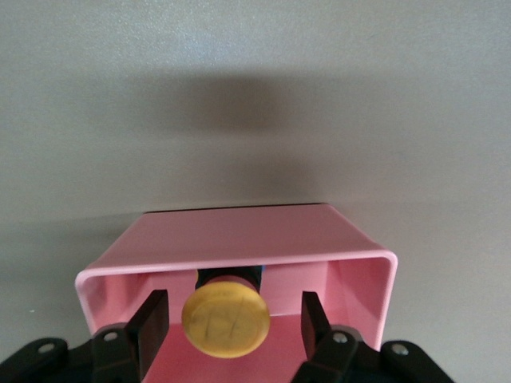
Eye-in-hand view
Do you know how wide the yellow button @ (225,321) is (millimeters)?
37
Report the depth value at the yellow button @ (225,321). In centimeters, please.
13.0
